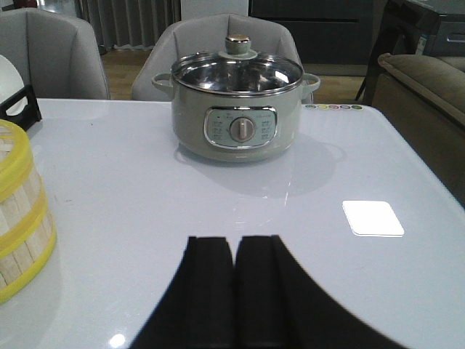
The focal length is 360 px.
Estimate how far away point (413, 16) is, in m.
1.807
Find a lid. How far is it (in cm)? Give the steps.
Location: (244, 72)
Endpoints: (178, 61), (302, 69)
Size in pixels = √((302 - 178)² + (69 - 61)²) = 124 px
Actual size ≈ 23.0 cm
Depth = focal length · actual size / size in pixels = 360 · 23.0 / 124 = 66.8 cm
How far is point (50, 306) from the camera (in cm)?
39.3
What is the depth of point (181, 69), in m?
0.650
